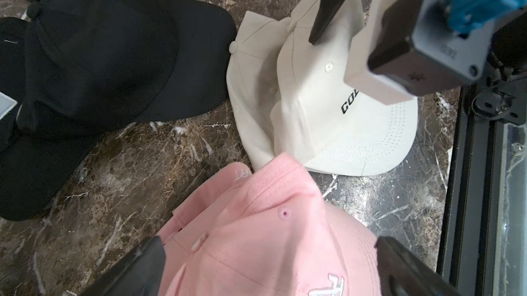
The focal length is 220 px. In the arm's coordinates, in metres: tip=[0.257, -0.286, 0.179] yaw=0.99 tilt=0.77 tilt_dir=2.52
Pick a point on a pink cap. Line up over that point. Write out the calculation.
Pink cap: at (249, 198)
Going straight down, the gripper lands at: (265, 231)
Gap right in the image ≈ -0.012 m
Gap up in the image ≈ 0.018 m
Image right, in the arm's axes = (cos(yaw), sin(yaw)) = (cos(0.99), sin(0.99)) = (0.549, 0.836)
Image up, in the arm's axes = (-sin(yaw), cos(yaw)) = (-0.836, 0.549)
Move = gap right * image right + gap up * image up = -0.012 * (0.549, 0.836) + 0.018 * (-0.836, 0.549) = (-0.022, 0.000) m
Target = tip + move = (0.257, -0.286) + (-0.022, 0.000) = (0.235, -0.286) m
Length of the move = sqrt((-0.022)^2 + 0.000^2) = 0.022 m
Lined up before moving (within 0.02 m)? 0.022 >= 0.02, so no
